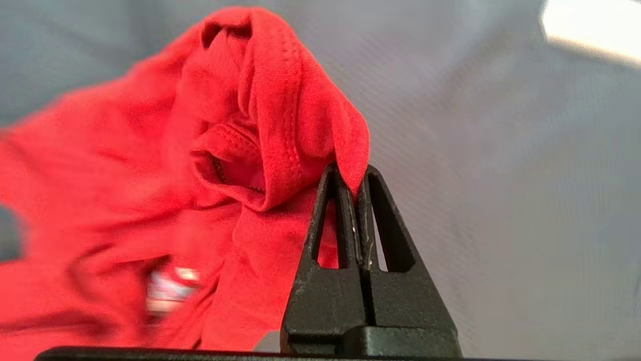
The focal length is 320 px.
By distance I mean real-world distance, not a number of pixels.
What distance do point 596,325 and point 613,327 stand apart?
0.073 feet

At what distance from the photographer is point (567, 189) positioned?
1.104 ft

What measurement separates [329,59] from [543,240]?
11.48 inches

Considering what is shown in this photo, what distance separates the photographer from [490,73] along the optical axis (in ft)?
1.085

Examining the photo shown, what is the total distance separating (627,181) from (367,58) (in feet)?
1.023

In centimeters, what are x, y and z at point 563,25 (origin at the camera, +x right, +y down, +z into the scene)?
(25.5, -16.2, 33.6)

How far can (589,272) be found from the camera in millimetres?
343

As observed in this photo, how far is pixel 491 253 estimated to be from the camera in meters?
0.328

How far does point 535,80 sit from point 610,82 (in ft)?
0.289

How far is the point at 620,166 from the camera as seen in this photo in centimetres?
34.3

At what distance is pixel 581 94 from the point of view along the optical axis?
1.112ft

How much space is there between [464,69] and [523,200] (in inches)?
5.89

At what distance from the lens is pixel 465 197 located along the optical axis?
1.067 feet

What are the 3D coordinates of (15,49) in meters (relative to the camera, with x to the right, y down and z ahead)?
(-0.271, -0.114, 0.282)

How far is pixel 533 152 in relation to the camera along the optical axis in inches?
13.07

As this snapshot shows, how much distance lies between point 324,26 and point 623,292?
0.432 metres

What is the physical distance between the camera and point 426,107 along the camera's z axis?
323 mm

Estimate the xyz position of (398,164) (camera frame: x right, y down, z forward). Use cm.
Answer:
(7.6, -1.5, 31.9)
